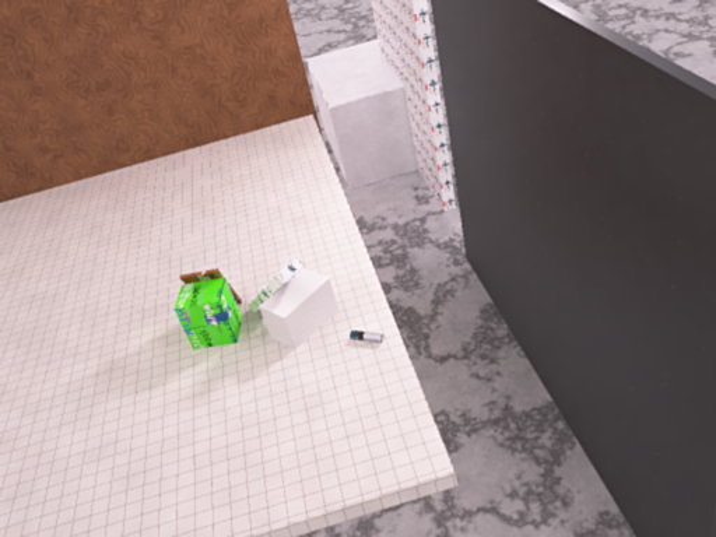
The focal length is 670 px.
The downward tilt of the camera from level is 36°.
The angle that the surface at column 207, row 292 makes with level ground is 0°.
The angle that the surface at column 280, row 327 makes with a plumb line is 1°.
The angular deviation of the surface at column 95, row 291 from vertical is 90°.
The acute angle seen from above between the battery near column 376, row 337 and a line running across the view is 22°.
